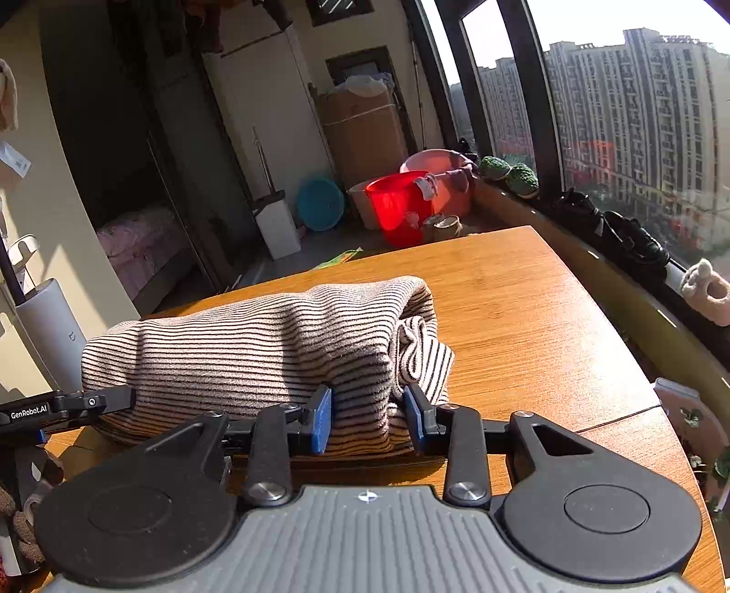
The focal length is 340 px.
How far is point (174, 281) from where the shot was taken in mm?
2129

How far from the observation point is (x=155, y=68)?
1189 millimetres

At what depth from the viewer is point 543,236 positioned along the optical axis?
1.12m

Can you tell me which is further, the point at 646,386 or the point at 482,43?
the point at 482,43

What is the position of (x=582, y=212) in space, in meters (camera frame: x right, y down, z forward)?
(0.663, -0.308, 0.865)

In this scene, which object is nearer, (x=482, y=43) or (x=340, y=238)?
(x=482, y=43)

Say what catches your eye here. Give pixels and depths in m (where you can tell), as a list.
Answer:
- red bucket (399, 208): 1.556 m
- white bin (276, 224): 2.005 m
- white cylinder appliance (48, 329)

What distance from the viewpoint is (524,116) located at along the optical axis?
1135 millimetres

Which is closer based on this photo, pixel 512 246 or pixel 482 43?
pixel 512 246

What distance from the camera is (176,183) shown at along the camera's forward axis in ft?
4.76

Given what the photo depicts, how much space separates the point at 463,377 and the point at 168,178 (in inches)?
70.33

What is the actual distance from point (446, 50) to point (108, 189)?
2311 mm

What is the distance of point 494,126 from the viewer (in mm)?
1458

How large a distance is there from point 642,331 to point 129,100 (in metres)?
2.29

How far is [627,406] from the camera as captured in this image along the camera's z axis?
14.5 centimetres

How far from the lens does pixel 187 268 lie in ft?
7.60

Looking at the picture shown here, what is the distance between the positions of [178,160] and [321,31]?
4.678 feet

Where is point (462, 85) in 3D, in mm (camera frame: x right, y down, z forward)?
(513, -1216, 1486)
